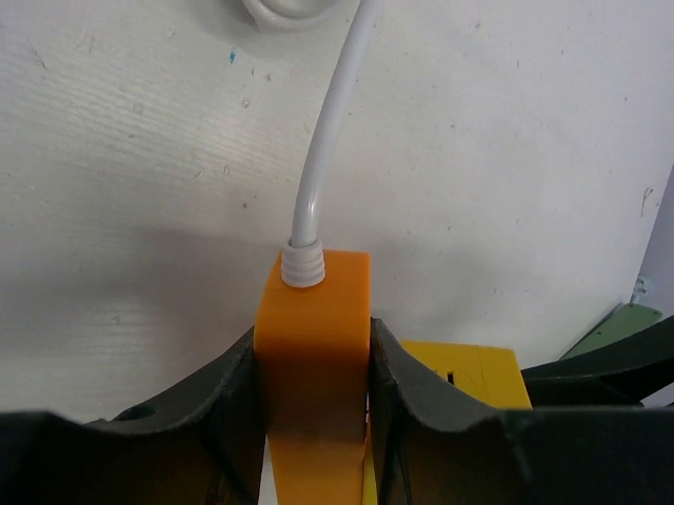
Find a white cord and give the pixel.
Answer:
(329, 137)

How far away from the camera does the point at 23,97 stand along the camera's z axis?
0.131 m

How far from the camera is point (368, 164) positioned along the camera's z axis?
0.765ft

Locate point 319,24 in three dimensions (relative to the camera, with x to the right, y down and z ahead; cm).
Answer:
(-1.1, -11.0, 19.4)

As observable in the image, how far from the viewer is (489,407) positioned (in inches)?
2.93

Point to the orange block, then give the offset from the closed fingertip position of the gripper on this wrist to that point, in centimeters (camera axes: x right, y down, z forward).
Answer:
[316,310], offset (0.1, -0.9, -3.6)

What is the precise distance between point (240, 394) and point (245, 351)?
17mm

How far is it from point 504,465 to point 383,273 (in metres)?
0.226

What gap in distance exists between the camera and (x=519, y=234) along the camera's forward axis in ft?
1.213

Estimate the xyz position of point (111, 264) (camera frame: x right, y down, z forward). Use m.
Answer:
(-0.091, 0.003, 0.159)

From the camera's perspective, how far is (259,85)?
0.595 ft

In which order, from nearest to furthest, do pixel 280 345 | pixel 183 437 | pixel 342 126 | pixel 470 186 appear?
1. pixel 183 437
2. pixel 280 345
3. pixel 342 126
4. pixel 470 186

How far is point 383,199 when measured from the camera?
0.813ft

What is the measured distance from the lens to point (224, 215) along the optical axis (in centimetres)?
18.5

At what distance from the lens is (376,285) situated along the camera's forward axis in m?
0.261

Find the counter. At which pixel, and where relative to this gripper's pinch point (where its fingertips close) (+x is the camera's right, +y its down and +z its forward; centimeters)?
(126, 158), offset (-7.4, -6.1, 0.6)

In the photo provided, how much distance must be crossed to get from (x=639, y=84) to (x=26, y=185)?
0.599 m

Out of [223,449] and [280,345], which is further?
[280,345]

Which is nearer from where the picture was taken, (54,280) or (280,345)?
(280,345)

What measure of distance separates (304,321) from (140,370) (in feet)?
0.353
